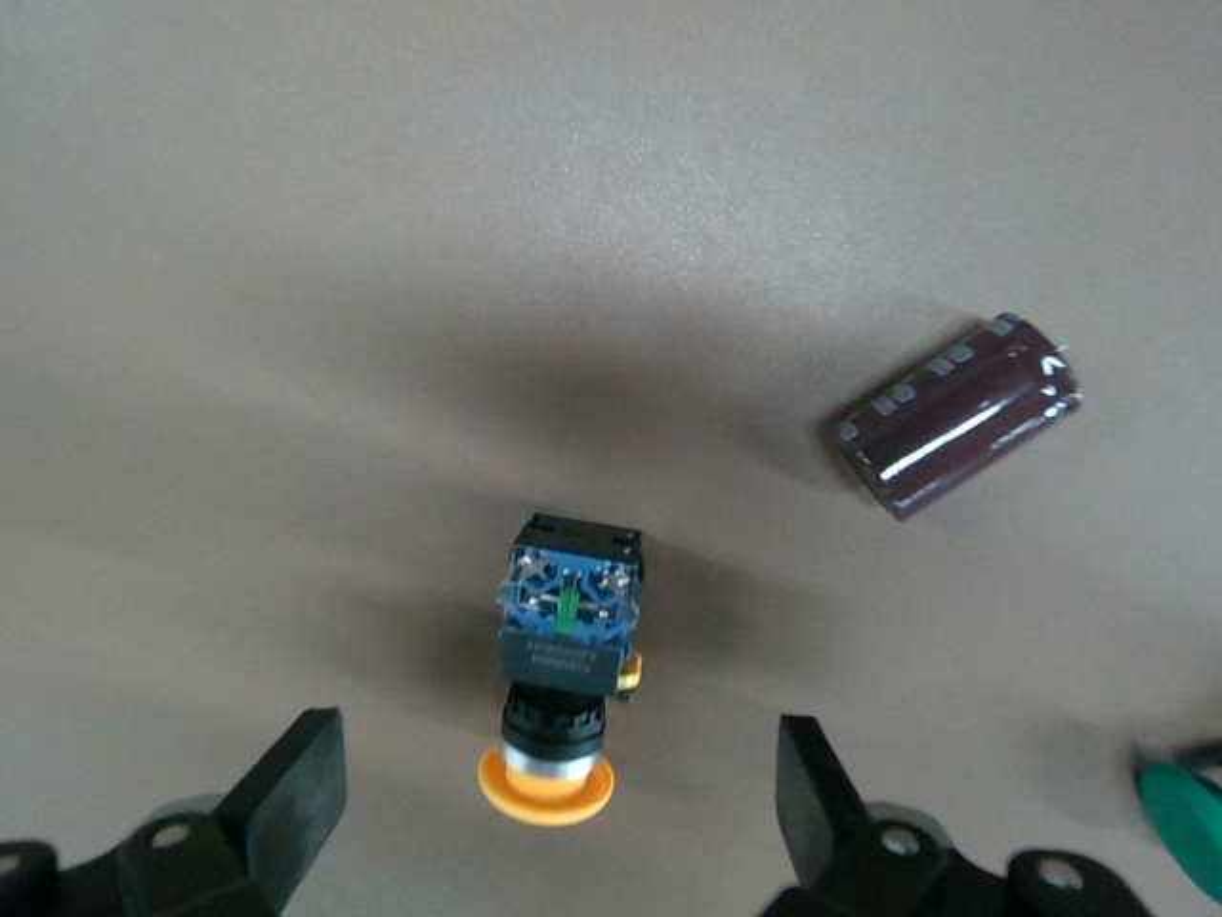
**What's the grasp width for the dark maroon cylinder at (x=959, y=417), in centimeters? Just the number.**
3.0

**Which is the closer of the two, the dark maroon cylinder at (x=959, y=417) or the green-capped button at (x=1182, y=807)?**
dark maroon cylinder

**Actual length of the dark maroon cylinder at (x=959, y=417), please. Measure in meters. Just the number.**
0.053

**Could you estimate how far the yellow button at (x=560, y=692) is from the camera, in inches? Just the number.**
7.8

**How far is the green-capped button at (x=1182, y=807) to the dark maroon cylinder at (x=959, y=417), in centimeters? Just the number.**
13.5

